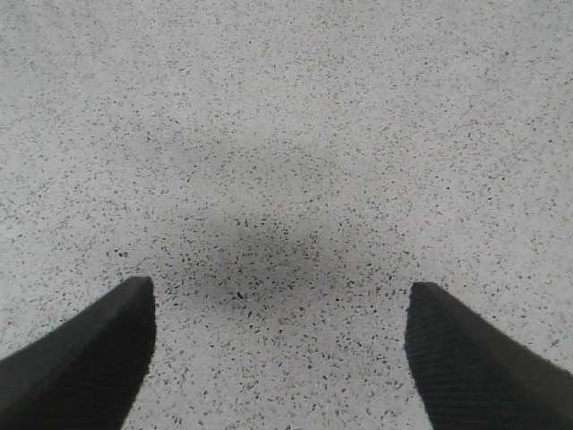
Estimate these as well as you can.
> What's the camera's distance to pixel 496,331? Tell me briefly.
Pixel 496,331 lies at roughly 8.9 centimetres from the camera.
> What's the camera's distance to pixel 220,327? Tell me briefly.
Pixel 220,327 lies at roughly 27.6 centimetres from the camera.
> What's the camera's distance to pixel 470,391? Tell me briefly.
Pixel 470,391 lies at roughly 8.5 centimetres from the camera.
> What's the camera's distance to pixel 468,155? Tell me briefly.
Pixel 468,155 lies at roughly 32.7 centimetres from the camera.
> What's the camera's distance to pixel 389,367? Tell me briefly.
Pixel 389,367 lies at roughly 26.4 centimetres from the camera.
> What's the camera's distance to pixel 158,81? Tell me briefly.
Pixel 158,81 lies at roughly 36.1 centimetres from the camera.
